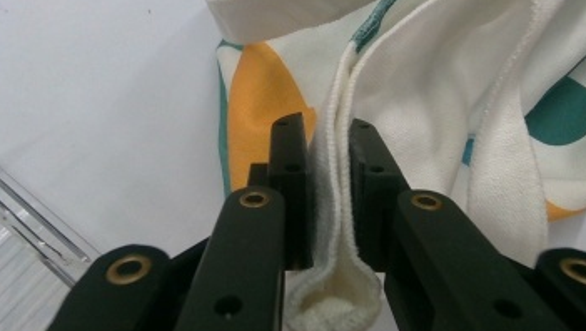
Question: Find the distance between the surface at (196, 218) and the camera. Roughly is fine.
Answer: ~8 inches

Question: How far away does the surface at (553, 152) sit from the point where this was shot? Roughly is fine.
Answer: ~8 inches

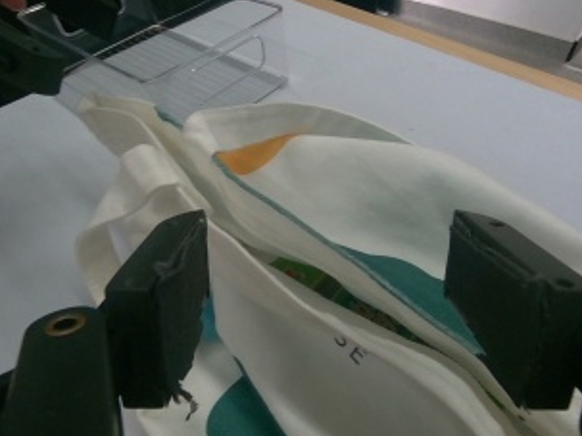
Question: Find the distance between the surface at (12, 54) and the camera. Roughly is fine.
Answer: ~8 inches

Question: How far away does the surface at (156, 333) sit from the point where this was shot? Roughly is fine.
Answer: ~3 inches

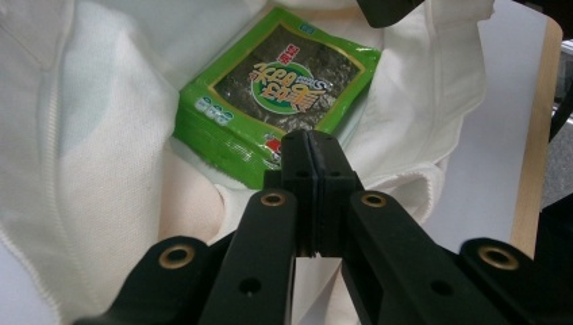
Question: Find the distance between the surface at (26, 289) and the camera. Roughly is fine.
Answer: ~7 inches

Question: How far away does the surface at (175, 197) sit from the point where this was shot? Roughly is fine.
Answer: ~6 inches

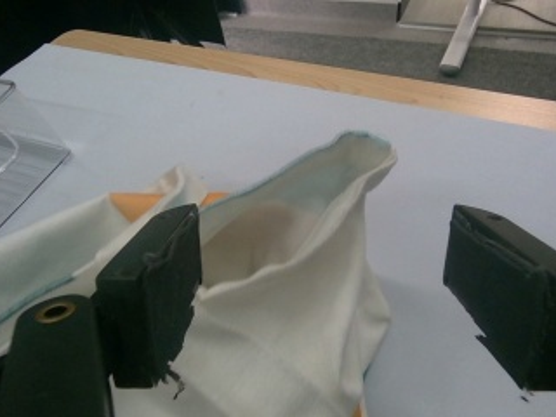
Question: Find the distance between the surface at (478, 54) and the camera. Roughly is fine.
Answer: ~52 inches

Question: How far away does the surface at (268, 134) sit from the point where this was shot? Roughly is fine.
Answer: ~13 inches

